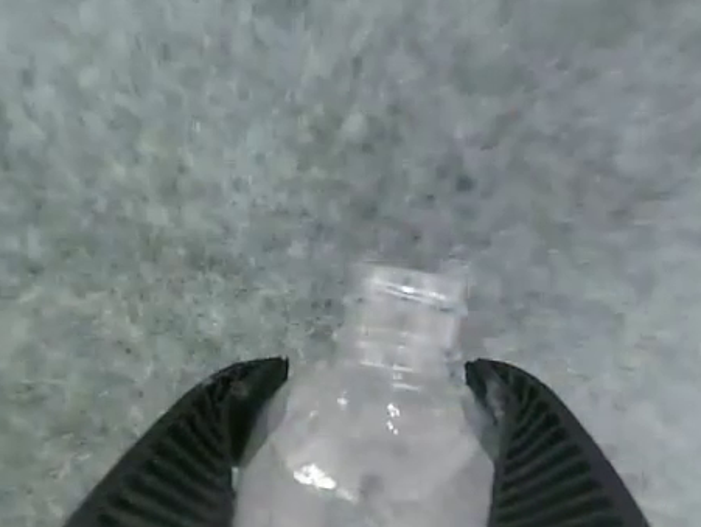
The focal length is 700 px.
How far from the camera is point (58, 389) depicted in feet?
0.484

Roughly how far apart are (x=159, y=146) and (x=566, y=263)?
90 millimetres

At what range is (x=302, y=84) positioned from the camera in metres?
0.139

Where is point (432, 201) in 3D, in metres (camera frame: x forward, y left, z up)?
(0.148, -0.018, 0.013)

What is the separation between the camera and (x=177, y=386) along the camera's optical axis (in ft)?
0.495

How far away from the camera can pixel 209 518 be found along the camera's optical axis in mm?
89

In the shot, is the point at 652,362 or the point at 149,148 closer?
the point at 149,148

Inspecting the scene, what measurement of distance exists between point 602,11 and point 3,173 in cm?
12.2

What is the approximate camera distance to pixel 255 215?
0.144m

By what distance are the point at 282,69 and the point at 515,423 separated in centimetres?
8.0

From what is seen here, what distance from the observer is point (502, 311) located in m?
0.157

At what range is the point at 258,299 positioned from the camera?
14.9 centimetres

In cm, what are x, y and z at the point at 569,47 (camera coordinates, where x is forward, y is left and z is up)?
(14.5, -4.6, 4.6)

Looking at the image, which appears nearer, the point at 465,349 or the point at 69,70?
the point at 69,70

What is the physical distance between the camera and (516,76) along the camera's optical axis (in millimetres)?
144

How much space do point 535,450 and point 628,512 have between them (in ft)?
0.055
